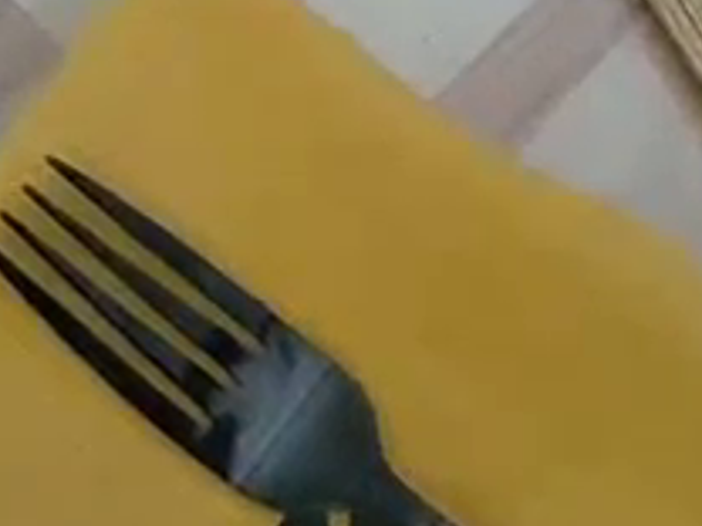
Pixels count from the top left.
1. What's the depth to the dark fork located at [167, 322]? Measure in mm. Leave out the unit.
170
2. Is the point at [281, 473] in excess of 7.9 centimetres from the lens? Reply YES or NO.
YES
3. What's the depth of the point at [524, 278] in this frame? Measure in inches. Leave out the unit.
7
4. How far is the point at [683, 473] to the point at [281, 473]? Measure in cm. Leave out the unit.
6
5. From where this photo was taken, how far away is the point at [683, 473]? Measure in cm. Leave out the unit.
18
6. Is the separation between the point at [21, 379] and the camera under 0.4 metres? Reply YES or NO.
YES
